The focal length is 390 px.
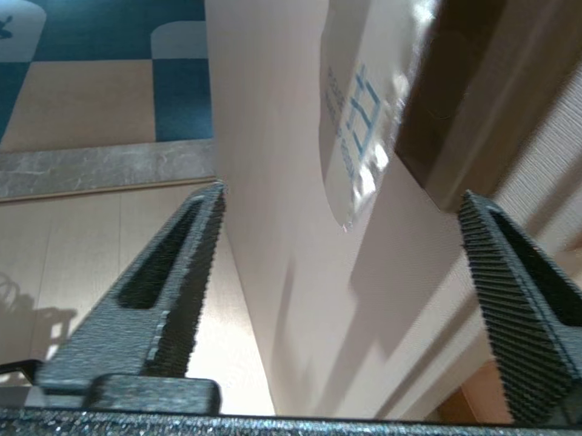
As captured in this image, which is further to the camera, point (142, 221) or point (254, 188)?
point (142, 221)

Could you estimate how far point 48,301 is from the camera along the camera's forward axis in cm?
107.3

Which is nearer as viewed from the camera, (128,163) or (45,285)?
(45,285)

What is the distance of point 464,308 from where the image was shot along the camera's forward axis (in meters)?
0.194

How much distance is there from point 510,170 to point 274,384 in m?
0.773

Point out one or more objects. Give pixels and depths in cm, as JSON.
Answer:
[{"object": "sign", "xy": [359, 126], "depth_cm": 14.0}]

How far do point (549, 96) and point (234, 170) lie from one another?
0.777 metres

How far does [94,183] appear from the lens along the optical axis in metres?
1.348

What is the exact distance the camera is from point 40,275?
1.122m

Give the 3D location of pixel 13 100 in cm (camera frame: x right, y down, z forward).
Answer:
(-115.8, -48.9, 166.1)

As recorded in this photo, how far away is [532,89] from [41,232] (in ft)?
4.535

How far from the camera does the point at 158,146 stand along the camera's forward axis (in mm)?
1484

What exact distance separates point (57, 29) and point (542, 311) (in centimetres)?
260.0

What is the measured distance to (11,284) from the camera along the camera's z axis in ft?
3.609

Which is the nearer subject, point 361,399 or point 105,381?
point 105,381

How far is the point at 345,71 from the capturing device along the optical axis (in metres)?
0.152

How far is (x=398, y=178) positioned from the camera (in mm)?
224

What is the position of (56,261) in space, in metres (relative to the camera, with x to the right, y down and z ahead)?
(-0.679, 0.128, 1.152)
